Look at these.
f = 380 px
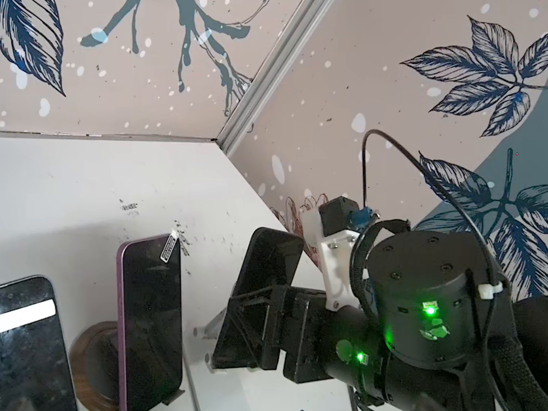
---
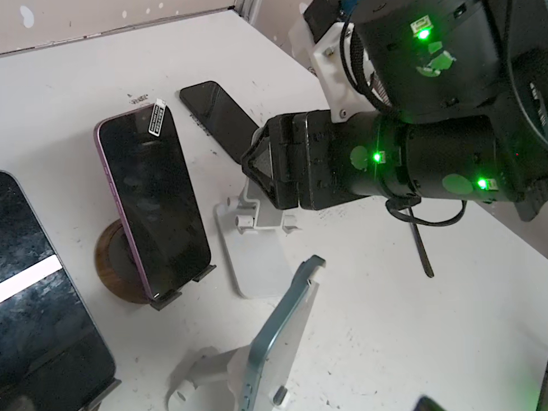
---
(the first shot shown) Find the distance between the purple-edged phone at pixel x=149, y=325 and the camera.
33.8 cm.
